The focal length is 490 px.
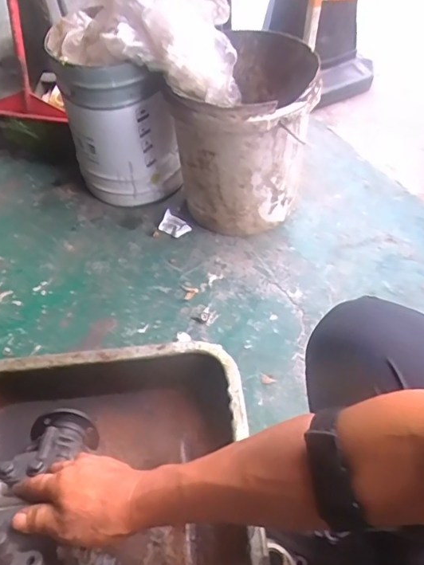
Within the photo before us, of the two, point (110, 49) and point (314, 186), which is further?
point (314, 186)

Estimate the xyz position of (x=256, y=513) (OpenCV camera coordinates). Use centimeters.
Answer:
(3.1, 16.3, 34.8)

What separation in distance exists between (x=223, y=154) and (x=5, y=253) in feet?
1.68

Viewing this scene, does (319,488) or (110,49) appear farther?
(110,49)

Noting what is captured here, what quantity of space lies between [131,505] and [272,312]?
58.0cm

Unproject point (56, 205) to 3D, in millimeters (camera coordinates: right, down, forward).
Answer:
(-357, -175, 1121)

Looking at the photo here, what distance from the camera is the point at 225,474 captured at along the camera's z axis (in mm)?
355

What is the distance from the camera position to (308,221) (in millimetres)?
1092

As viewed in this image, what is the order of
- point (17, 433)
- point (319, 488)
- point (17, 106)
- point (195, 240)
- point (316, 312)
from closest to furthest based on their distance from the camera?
1. point (319, 488)
2. point (17, 433)
3. point (316, 312)
4. point (195, 240)
5. point (17, 106)

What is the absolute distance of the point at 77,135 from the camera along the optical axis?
1.00 meters

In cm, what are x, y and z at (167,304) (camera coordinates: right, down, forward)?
(-8.6, 4.2, 95.5)

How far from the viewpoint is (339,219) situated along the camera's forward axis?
106.9 cm

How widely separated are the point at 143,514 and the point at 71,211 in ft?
2.76

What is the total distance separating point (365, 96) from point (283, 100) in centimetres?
68.4

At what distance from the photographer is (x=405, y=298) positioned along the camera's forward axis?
0.94 m

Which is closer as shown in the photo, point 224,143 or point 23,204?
point 224,143

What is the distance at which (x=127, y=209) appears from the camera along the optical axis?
3.576ft

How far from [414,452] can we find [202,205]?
0.80 meters

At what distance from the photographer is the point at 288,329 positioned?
0.91 meters

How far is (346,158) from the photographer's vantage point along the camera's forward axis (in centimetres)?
120.8

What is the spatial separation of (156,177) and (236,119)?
311mm

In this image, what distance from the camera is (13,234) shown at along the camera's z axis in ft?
3.48

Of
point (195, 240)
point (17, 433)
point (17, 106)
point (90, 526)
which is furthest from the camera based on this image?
point (17, 106)
